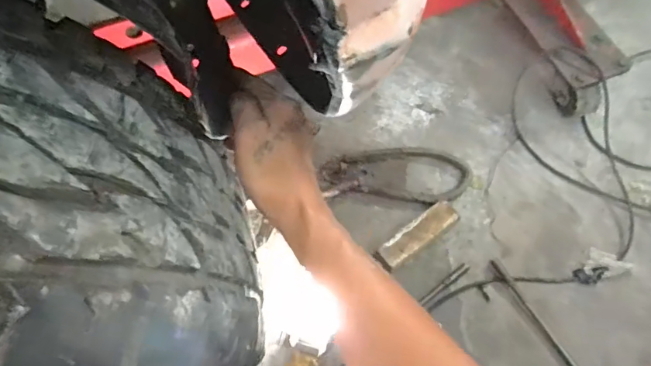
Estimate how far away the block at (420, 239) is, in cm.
77.4
